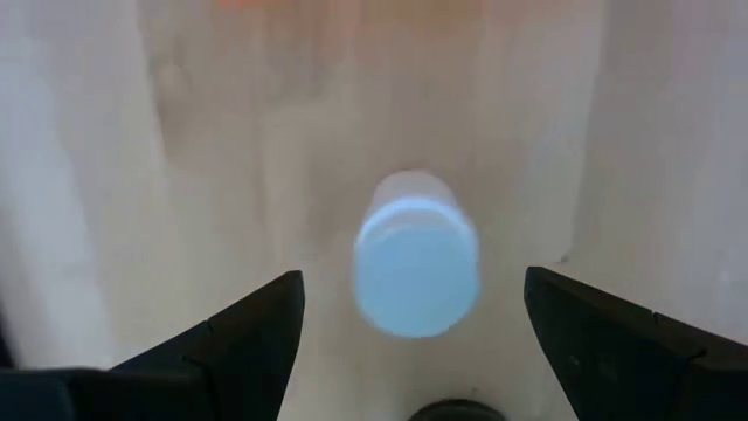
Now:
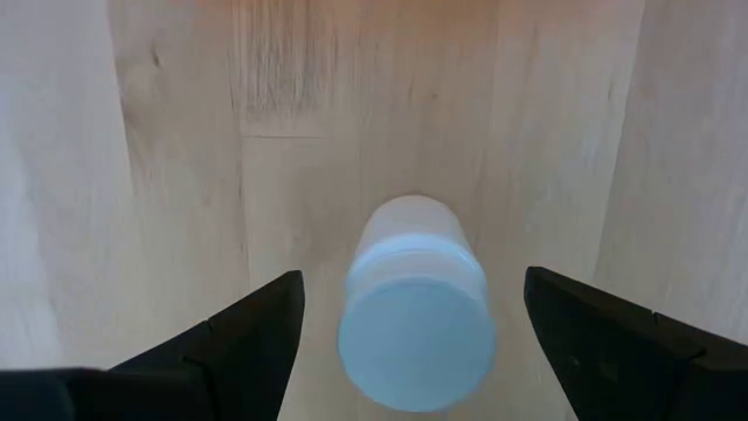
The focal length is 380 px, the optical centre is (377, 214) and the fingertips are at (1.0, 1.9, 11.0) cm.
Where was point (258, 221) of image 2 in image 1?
[276, 204]
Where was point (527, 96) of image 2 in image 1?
[507, 85]
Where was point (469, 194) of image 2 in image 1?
[461, 172]
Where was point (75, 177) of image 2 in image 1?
[112, 170]
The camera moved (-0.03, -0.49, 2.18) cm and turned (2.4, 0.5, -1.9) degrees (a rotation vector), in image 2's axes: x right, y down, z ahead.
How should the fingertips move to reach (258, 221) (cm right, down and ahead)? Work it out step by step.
In image 1: (276, 204)
Lens distortion: small
With the camera's turn undone = (276, 204) rotated by (-2.4, -0.5, 1.9) degrees = (273, 217)
Parallax in x = 273 - 258 = 15 px
Pixels from centre = 273 - 377 = -104 px
Depth = (focal length * move right - pixels from centre * move ahead) / parallax = (380 * (-0.03) - (-104) * 2.18) / 15 = (-11.4 - (-226.72)) / 15 = 215.32 / 15 = 14.4 cm
Right of the camera = (x - centre x) * depth / focal length = (258 - 377) * 14.4 / 380 = -4.5 cm
Down from the camera = (y - centre y) * depth / focal length = (221 - 214) * 14.4 / 380 = 0.3 cm
From the fingertips = (right, down, depth) - fingertips = (-4.5, 0.3, 14.4) - (1.0, 1.9, 11.0) = (-5.5, -1.6, 3.4) cm
Between the fingers? no
